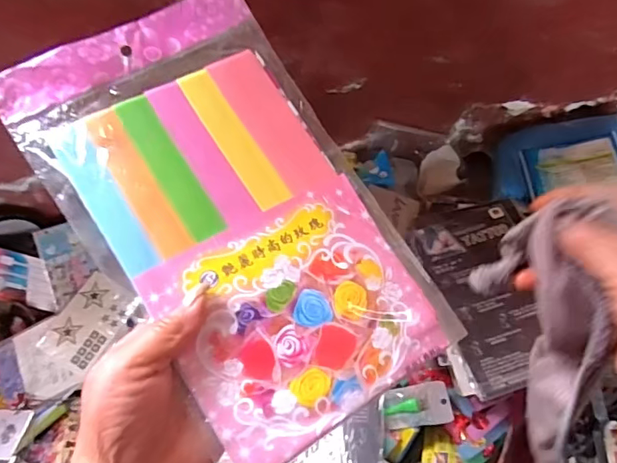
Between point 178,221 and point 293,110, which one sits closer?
point 178,221

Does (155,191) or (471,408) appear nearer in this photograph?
(155,191)

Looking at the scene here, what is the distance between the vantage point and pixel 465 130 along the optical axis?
91.9 cm

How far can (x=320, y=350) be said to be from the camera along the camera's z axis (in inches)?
11.73

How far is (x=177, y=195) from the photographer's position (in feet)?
1.021

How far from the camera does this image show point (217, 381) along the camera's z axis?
28.5 cm

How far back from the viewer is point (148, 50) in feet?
1.129

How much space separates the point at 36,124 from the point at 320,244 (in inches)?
7.10

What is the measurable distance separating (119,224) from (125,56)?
0.113m

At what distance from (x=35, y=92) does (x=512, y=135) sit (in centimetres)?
82.4

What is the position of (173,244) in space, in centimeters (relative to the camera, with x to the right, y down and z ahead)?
(-7.6, 0.8, 30.2)

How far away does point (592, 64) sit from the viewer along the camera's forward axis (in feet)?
2.741

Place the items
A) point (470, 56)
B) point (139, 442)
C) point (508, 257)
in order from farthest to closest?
point (470, 56)
point (508, 257)
point (139, 442)

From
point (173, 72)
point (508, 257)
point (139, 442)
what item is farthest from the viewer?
point (173, 72)

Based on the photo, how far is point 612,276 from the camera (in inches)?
9.36

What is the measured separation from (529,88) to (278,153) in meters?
0.669

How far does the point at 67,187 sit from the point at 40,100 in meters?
0.062

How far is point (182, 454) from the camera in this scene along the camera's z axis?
270 millimetres

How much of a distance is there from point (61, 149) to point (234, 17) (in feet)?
0.463

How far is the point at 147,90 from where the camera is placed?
1.097 feet

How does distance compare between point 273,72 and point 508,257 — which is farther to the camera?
point 273,72

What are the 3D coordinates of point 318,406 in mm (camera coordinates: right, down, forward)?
(6, 98, 289)

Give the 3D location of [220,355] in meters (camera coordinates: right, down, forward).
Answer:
(-0.048, 0.069, 0.290)
